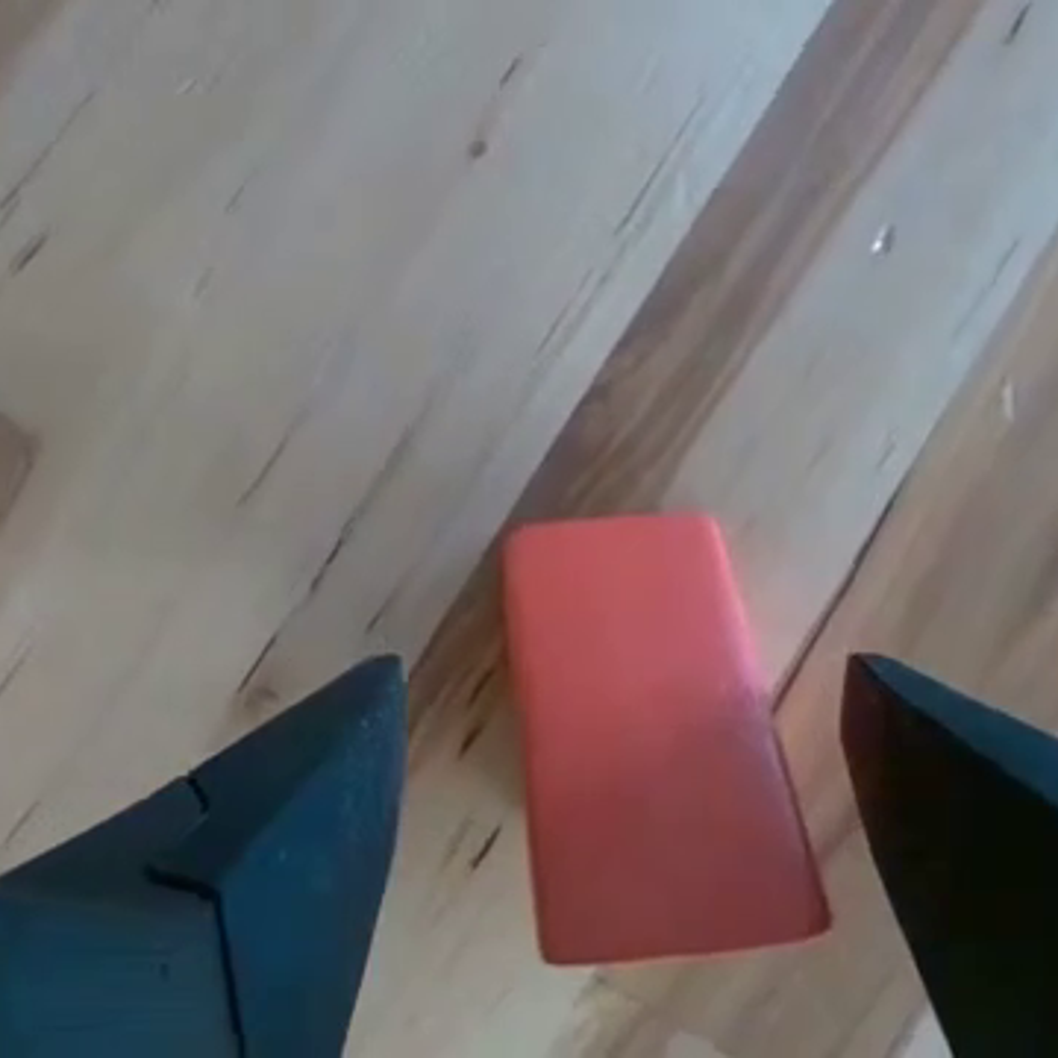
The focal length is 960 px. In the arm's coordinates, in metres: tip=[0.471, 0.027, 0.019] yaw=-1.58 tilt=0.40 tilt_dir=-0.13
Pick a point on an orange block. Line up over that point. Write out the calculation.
Orange block: at (665, 836)
Where the gripper would land: (637, 691)
Gap right in the image: about 0.002 m
Gap up in the image: about -0.014 m
Image right, in the arm's axes = (cos(yaw), sin(yaw)) = (cos(-1.58), sin(-1.58)) = (-0.009, -1.000)
Image up, in the arm's axes = (-sin(yaw), cos(yaw)) = (1.000, -0.009)
Move = gap right * image right + gap up * image up = 0.002 * (-0.009, -1.000) + (-0.014) * (1.000, -0.009) = (-0.014, -0.002) m
New position = tip + move = (0.471, 0.027) + (-0.014, -0.002) = (0.457, 0.025) m
Length of the move = sqrt((-0.014)^2 + (-0.002)^2) = 0.014 m
Lined up already (within 0.02 m)? 0.014 < 0.02, so yes
